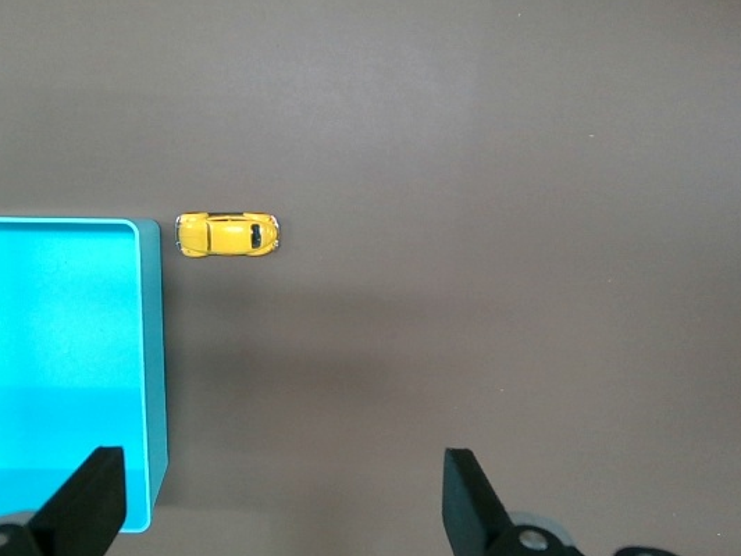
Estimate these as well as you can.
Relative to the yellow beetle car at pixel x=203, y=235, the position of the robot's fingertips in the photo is lower.
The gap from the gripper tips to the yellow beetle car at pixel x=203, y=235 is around 17in.
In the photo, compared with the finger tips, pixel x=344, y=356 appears higher.
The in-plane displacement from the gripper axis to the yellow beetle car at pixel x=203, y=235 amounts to 5in to the left and 2in up.
